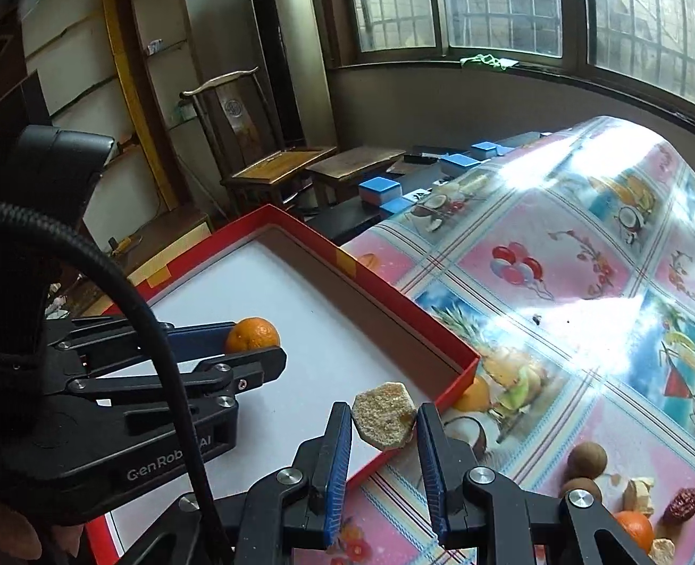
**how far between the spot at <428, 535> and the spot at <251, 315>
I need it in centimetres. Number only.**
19.8

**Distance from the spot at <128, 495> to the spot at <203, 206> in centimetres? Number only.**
202.7

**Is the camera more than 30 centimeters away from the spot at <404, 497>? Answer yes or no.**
No

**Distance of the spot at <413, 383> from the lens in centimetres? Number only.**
18.8

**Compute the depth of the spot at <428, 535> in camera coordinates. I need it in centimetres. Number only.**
12.2

